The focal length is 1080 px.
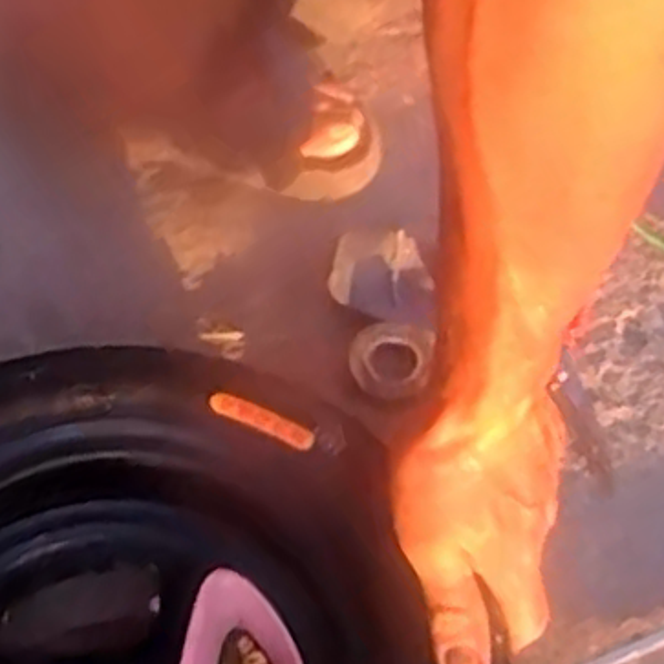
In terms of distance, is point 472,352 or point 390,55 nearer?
point 472,352

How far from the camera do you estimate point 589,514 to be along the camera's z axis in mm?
653

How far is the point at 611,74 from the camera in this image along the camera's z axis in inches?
11.23

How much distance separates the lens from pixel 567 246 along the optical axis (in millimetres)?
355

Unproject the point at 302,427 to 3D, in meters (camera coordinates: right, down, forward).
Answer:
(-0.014, 0.047, 0.535)

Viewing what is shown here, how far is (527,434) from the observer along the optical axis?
0.462m

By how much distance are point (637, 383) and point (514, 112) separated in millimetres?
451

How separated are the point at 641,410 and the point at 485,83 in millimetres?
446

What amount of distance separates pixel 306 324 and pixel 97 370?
19.2cm

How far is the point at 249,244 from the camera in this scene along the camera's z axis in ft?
2.451

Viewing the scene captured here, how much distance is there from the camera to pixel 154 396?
1.774ft

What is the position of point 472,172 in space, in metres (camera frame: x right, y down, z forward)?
(0.044, -0.050, 0.338)

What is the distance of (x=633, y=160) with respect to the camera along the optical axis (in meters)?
0.324

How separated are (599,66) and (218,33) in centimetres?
55.5

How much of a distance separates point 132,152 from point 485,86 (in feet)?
1.675

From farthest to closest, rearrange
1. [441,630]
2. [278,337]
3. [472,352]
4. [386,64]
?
1. [386,64]
2. [278,337]
3. [441,630]
4. [472,352]

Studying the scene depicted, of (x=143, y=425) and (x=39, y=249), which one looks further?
(x=39, y=249)

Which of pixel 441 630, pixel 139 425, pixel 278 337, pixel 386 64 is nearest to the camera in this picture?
pixel 441 630

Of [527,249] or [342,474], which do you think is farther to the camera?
[342,474]

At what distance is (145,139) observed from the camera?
0.782 m

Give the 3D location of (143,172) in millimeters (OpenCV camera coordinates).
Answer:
(-136, -115, 776)

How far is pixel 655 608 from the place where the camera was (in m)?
0.629

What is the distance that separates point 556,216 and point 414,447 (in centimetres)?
15.1
